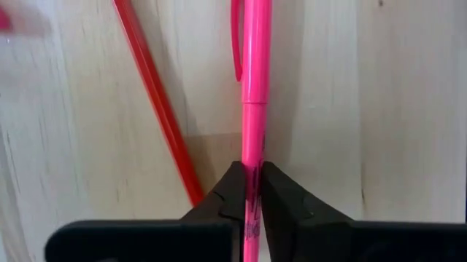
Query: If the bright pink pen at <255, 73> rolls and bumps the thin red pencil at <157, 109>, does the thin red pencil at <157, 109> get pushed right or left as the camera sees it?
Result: Left
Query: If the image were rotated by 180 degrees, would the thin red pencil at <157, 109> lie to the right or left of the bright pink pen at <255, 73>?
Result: Right
